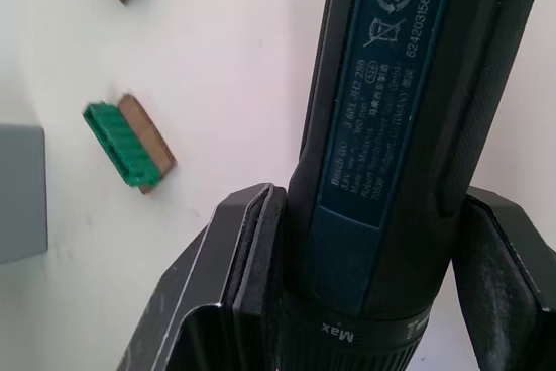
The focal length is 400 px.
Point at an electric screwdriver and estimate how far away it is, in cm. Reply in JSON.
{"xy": [427, 10], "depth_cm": 6.0}
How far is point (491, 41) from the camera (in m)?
0.064
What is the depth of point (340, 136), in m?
0.069
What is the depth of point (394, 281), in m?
0.077
